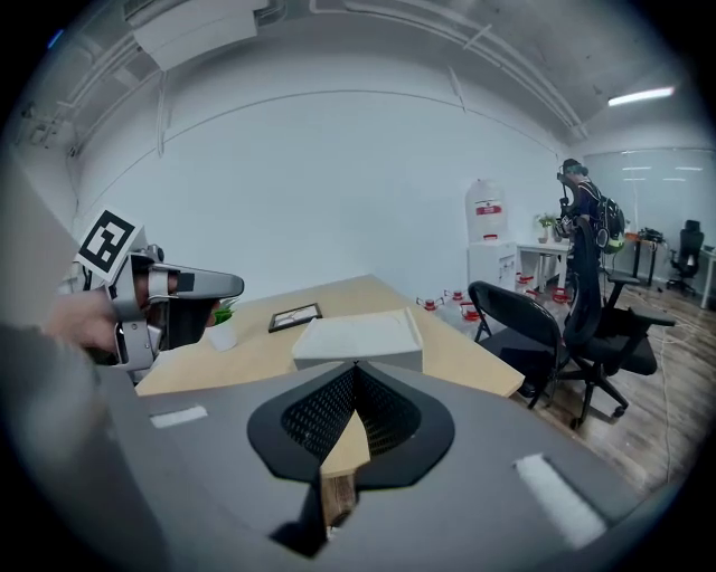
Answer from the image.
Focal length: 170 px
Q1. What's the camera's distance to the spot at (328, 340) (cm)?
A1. Close to 33.3 centimetres.

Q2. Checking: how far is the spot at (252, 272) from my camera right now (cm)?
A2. Close to 96.0 centimetres.

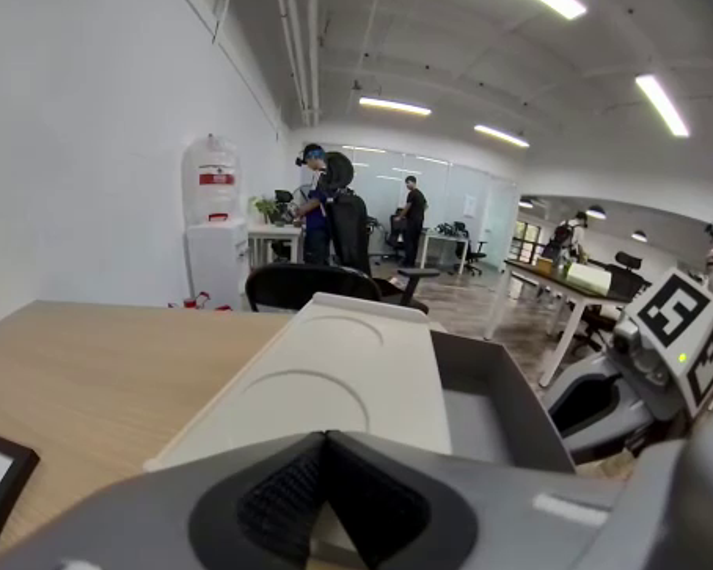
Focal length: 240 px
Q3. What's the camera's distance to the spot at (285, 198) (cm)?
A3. Close to 298.6 centimetres.

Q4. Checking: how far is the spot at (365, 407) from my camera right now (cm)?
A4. Close to 13.3 centimetres.

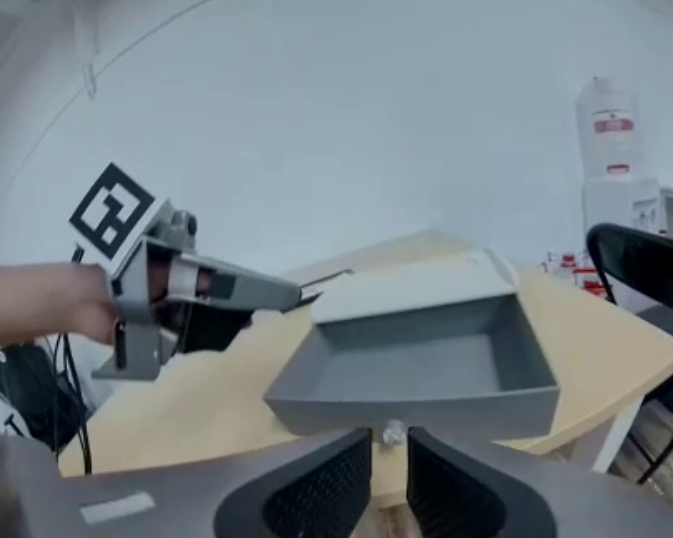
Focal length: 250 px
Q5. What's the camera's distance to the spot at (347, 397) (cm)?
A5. Close to 24.8 centimetres.

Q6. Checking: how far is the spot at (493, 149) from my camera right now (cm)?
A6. Close to 92.7 centimetres.

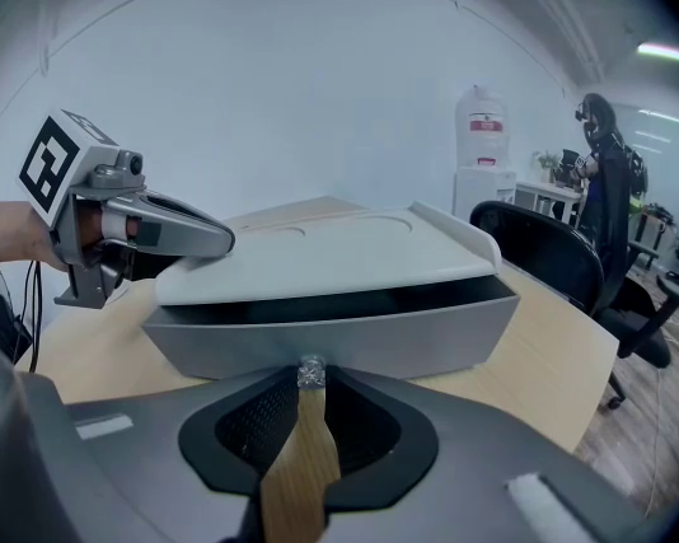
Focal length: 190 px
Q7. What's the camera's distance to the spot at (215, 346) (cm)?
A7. Close to 10.6 centimetres.

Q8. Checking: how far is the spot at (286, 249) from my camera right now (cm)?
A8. Close to 15.4 centimetres.

